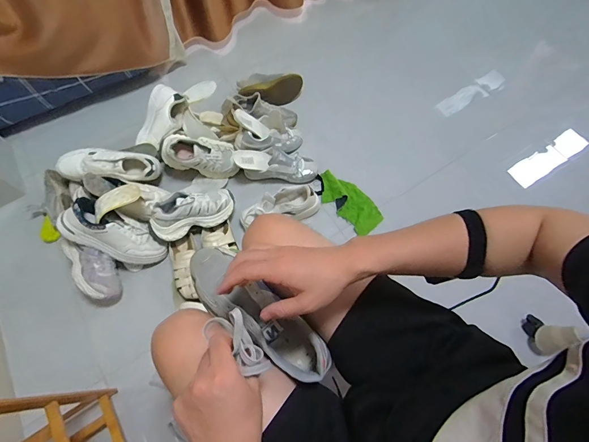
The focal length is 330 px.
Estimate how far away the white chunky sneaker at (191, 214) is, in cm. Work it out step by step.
Edge pixels: (150, 225), (232, 196)
Real span parallel to the image plane: about 26.9 cm
Span in the image = sqrt((232 - 150)^2 + (225 - 196)^2) = 87 px
Depth = focal length * real span / span in the image = 330 * 26.9 / 87 = 102.0 cm
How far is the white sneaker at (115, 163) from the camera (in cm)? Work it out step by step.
Edge pixels: (55, 165), (162, 166)
Real span parallel to the image plane: about 33.8 cm
Span in the image = sqrt((162 - 55)^2 + (166 - 165)^2) = 107 px
Depth = focal length * real span / span in the image = 330 * 33.8 / 107 = 104.2 cm
